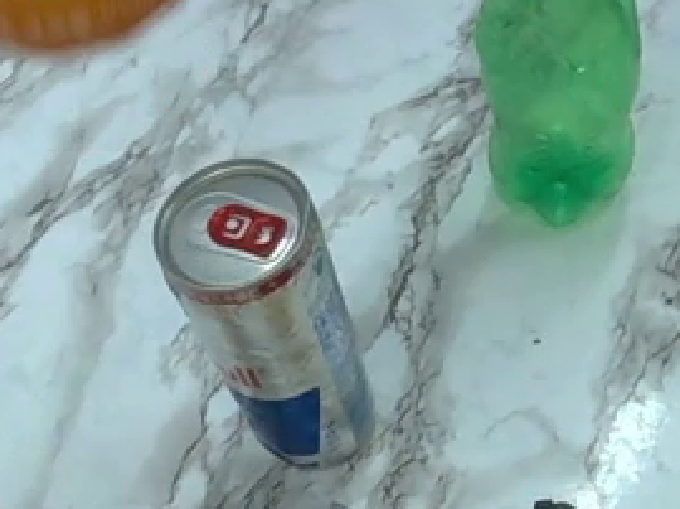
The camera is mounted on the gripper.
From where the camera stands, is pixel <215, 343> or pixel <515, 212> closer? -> pixel <215, 343>
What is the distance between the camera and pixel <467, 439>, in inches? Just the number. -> 15.7
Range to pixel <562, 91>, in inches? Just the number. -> 15.3
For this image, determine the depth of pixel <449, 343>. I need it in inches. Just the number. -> 16.8
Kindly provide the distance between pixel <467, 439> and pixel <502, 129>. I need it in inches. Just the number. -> 5.0
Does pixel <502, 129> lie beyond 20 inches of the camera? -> No
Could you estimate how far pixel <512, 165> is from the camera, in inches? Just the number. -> 17.0
